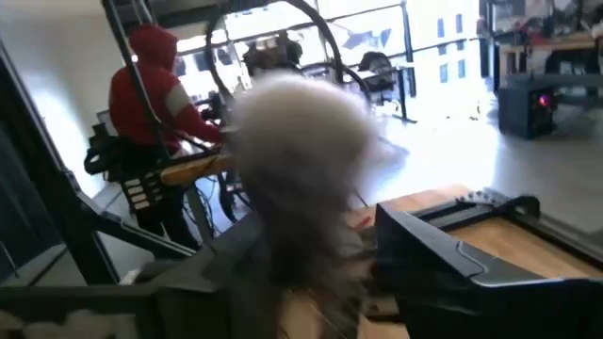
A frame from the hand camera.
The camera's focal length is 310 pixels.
**How far away from the viewer does the spot at (65, 92) sit?
[1] 6.94 meters
[2] 3.22 meters
[3] 14.92 meters**
[2]

**Would you say the spot at (547, 178) or the spot at (135, 208) is farther from the camera?
[1] the spot at (547, 178)
[2] the spot at (135, 208)**
[1]

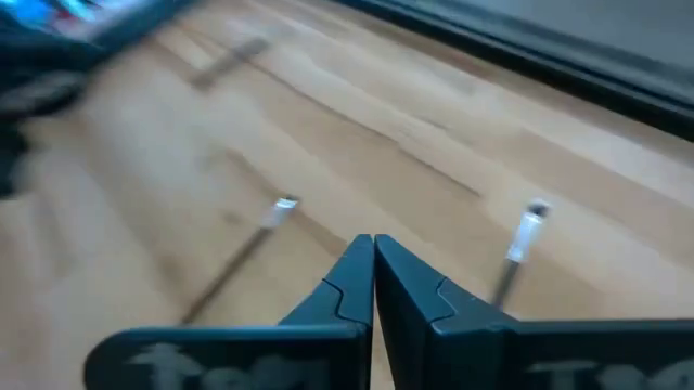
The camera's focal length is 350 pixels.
**How far away from the viewer does the spot at (459, 129) sit?
[1] 0.07 meters
[2] 0.14 meters
[3] 0.31 meters
[4] 0.68 meters**
[3]

**Would you say the spot at (200, 17) or the spot at (384, 298) is farther from the camera?
[1] the spot at (384, 298)
[2] the spot at (200, 17)**
[2]

